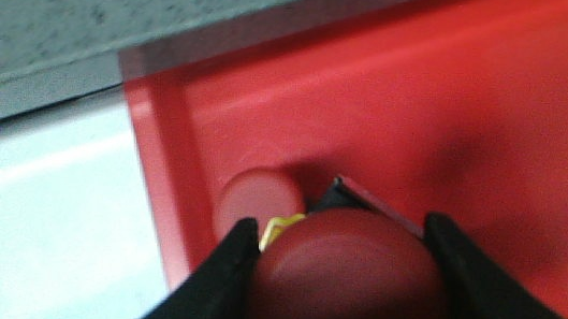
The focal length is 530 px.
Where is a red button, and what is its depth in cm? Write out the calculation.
Position in the image: (346, 292)
Edge pixels: (249, 295), (445, 295)
Span in pixels = 445 - 249 = 196 px
True span ≈ 3.3 cm
Depth = focal length × true span / span in pixels = 530 × 3.3 / 196 = 8.9 cm
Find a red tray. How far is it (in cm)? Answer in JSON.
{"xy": [515, 116], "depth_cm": 30.2}
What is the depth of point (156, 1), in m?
0.22
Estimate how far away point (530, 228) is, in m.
0.29
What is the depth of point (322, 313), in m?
0.09
